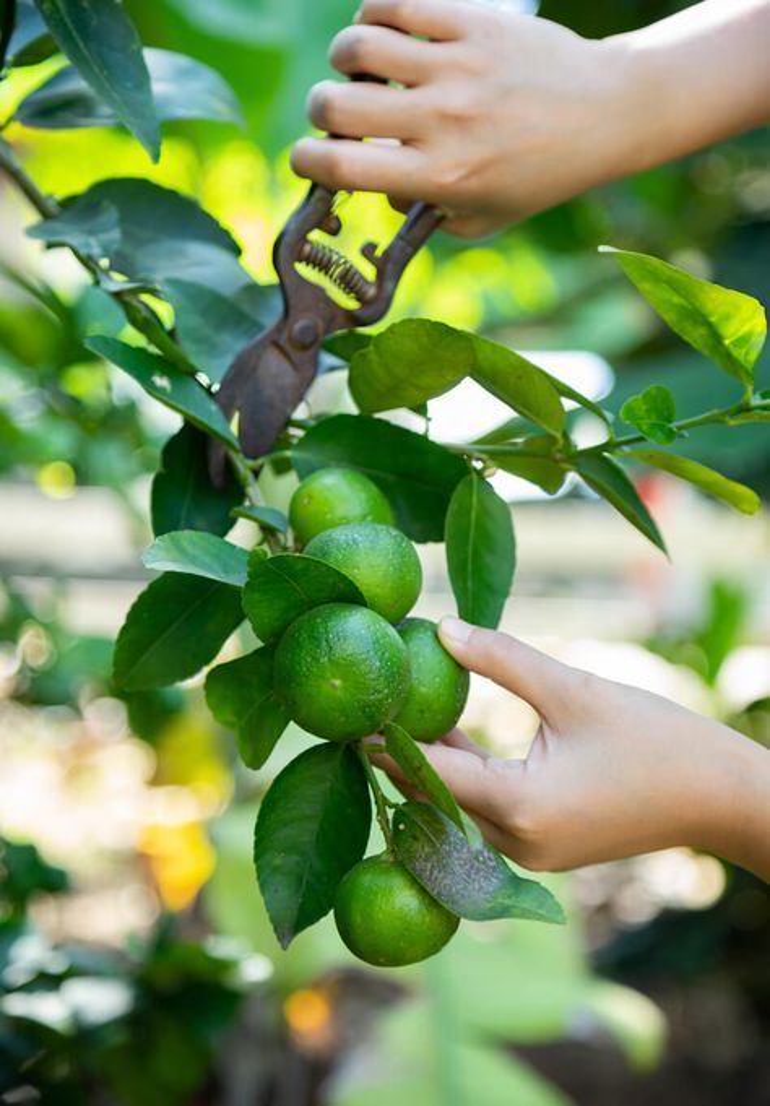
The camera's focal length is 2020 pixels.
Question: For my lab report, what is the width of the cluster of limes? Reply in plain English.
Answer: The cluster of limes is approximately 5.9 cm in width.

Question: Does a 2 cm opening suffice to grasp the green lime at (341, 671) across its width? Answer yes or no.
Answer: No.

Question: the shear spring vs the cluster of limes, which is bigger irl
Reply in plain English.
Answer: When sizing up the shear spring and the cluster of limes, the larger one is the cluster of limes.

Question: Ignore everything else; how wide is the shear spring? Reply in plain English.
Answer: Width-wise, the shear spring comes in at 1.0 cm.

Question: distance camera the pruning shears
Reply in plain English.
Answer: The camera's distance to the pruning shears comes out to 77.1 cm.

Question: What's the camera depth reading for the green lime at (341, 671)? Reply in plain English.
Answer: Seen from the camera, the green lime at (341, 671) lies at a depth of 61.3 cm.

